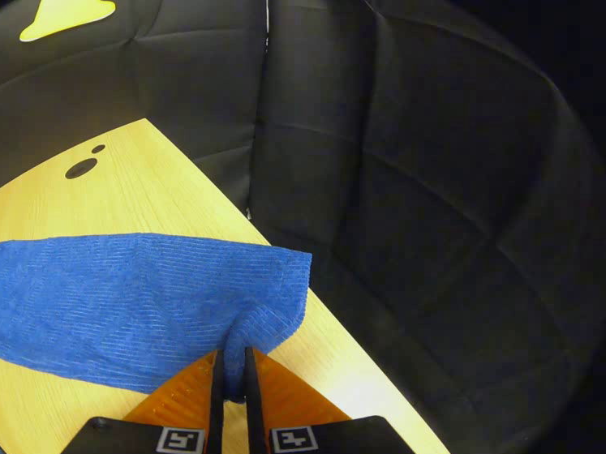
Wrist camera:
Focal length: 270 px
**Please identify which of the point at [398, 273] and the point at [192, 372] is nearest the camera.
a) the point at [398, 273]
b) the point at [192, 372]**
b)

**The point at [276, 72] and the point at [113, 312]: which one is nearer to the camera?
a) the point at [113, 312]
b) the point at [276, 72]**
a)

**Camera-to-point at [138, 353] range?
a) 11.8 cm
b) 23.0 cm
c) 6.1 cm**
a)

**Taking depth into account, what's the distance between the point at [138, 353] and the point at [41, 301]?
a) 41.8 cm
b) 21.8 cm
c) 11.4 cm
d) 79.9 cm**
c)

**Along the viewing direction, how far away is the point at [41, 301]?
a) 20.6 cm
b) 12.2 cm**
b)

